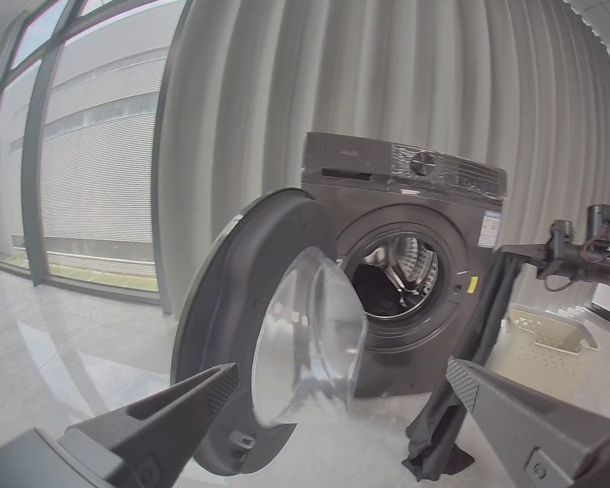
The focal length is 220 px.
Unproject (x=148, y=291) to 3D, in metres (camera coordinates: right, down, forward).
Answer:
(-0.999, 0.286, 1.264)

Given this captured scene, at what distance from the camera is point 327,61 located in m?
0.782

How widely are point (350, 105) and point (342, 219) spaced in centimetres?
62.3

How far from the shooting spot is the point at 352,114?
0.863m

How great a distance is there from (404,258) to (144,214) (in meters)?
1.406

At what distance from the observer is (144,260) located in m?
1.266

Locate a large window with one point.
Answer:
(89, 147)

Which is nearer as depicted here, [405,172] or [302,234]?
[302,234]

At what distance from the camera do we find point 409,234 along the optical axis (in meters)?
0.538

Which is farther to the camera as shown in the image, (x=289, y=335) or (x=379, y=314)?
(x=379, y=314)

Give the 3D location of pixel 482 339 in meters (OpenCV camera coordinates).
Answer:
(0.307, 0.168, 0.296)

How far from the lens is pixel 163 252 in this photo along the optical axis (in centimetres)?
96.7

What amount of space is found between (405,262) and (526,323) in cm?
61.9

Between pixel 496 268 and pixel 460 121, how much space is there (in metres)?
0.918

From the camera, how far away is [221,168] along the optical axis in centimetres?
88.5

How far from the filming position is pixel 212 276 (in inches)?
7.23

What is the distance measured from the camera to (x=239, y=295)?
0.191 metres

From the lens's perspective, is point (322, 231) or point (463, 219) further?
point (463, 219)
